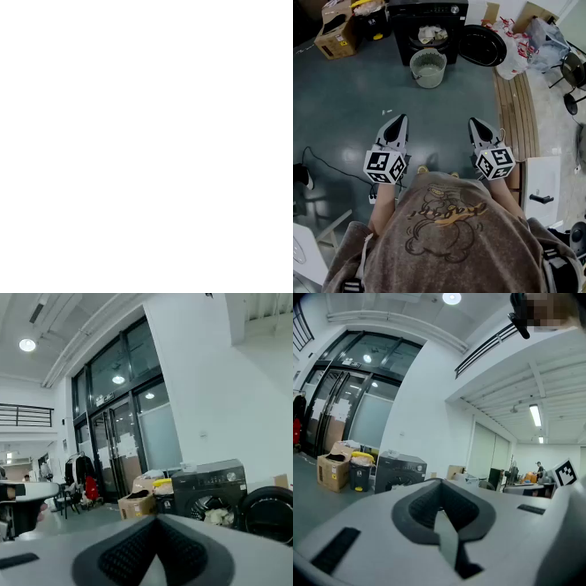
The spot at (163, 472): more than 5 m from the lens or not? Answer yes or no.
no
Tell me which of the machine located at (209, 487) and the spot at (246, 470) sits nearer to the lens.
the machine located at (209, 487)
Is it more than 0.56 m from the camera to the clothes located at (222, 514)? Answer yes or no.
yes
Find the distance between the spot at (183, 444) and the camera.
1.96 m
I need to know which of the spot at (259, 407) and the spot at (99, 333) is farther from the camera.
the spot at (99, 333)
